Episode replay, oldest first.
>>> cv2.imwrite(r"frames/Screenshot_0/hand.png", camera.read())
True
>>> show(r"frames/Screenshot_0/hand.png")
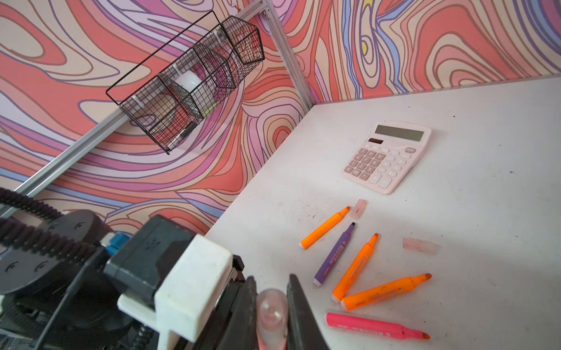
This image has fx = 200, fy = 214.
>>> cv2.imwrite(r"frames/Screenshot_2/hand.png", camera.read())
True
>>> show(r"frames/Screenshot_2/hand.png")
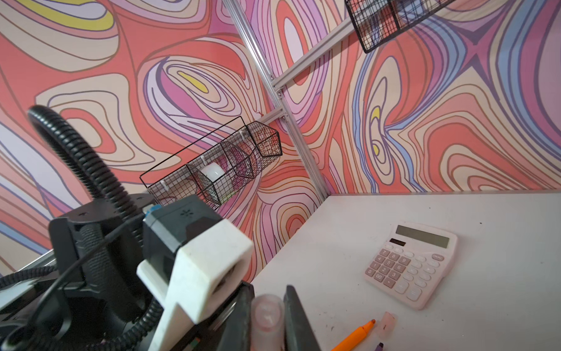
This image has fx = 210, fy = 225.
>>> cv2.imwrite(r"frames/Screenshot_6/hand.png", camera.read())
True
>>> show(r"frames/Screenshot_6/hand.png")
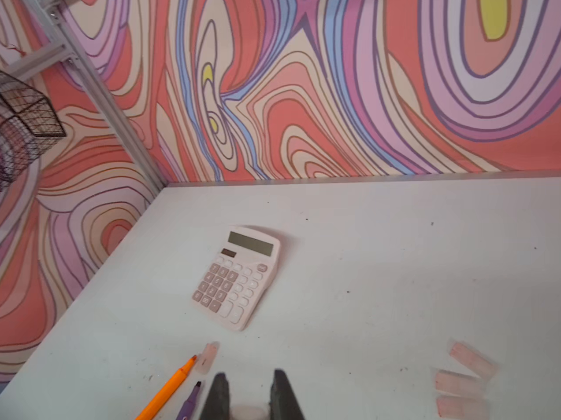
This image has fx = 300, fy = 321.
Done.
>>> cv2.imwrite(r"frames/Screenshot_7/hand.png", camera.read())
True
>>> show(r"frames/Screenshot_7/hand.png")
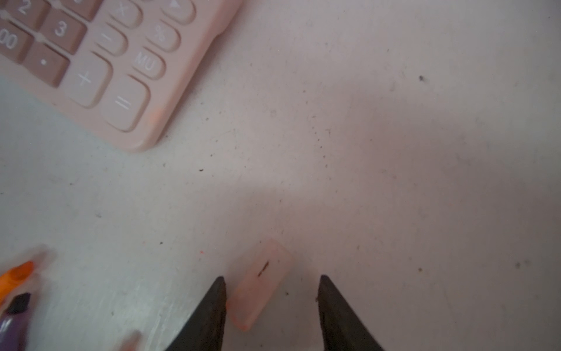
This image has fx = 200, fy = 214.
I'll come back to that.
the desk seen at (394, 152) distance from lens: 0.110 meters
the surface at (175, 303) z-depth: 0.097 meters
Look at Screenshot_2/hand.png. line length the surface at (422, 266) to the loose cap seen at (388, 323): 0.115 meters
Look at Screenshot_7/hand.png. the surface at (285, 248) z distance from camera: 0.102 meters
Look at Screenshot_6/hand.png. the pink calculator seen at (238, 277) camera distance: 0.464 meters
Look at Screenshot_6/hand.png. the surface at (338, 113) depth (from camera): 0.546 meters
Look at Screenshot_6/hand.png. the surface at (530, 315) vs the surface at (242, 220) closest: the surface at (530, 315)
